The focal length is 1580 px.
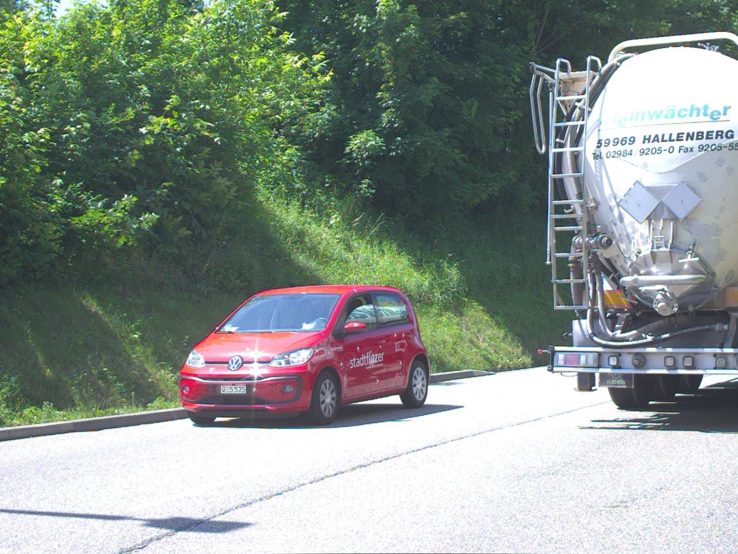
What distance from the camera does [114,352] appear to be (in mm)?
19785

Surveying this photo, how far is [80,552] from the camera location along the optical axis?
9.28 meters

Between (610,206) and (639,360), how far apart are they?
1.51 metres

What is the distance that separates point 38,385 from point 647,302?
6883mm

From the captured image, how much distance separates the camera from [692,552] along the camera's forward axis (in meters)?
9.07

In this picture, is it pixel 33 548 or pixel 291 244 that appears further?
pixel 291 244

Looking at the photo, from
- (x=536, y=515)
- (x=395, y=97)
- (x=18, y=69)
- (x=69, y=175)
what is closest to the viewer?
(x=536, y=515)

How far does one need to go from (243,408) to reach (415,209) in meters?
15.7

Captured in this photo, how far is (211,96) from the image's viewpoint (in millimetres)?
24130

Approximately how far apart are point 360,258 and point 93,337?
945 cm

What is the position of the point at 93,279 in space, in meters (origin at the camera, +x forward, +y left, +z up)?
(21.08, 3.66, -0.03)

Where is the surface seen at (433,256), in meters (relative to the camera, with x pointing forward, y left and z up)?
(30.75, -1.25, 0.40)

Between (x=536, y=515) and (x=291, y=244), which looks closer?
(x=536, y=515)

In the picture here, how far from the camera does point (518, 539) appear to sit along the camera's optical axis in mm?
9589

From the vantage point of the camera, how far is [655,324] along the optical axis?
55.3 ft

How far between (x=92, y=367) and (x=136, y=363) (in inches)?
39.4

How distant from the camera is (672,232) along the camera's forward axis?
48.7 ft

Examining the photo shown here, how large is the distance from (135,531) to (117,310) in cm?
1107

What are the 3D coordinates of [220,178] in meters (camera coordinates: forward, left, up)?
(23.51, 2.21, 1.45)

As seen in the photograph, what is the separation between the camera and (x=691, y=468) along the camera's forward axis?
12.8m

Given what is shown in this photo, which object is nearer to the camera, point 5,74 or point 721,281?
point 721,281

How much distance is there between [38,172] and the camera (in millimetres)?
19712

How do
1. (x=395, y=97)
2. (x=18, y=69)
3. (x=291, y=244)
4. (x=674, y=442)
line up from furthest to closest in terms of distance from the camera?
1. (x=395, y=97)
2. (x=291, y=244)
3. (x=18, y=69)
4. (x=674, y=442)
